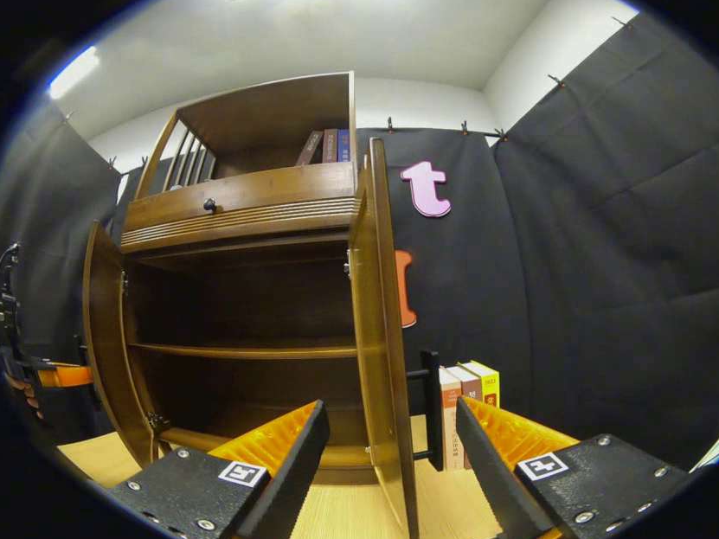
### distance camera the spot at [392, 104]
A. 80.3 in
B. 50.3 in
A

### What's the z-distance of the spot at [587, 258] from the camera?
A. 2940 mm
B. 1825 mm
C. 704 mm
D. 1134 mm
C

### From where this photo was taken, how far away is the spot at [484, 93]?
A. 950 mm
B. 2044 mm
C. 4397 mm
B

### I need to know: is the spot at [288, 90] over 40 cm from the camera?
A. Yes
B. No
A

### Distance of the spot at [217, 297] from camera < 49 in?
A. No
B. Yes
B

